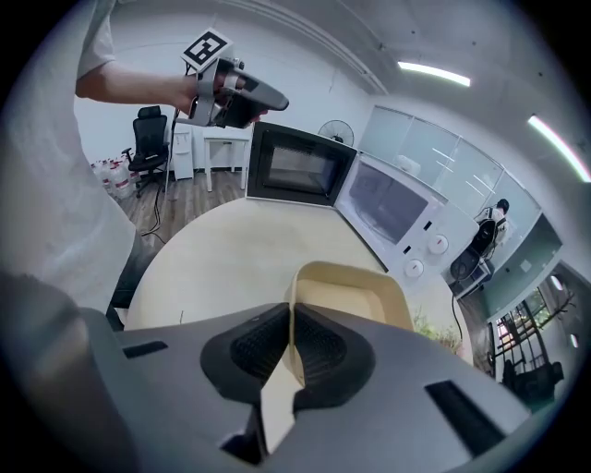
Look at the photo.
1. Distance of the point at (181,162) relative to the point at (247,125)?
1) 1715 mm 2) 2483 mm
2) 2483 mm
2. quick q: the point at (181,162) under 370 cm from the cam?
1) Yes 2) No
1) Yes
